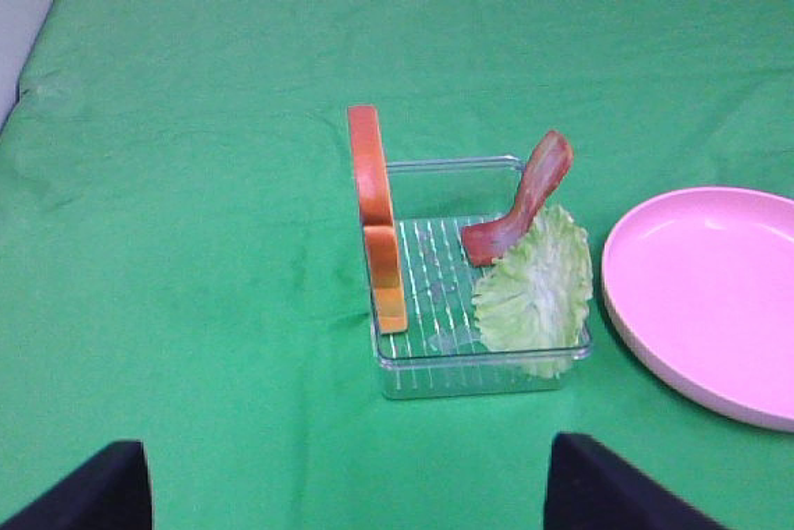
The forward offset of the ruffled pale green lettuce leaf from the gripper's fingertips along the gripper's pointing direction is 35 centimeters.
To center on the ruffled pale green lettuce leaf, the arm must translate right.
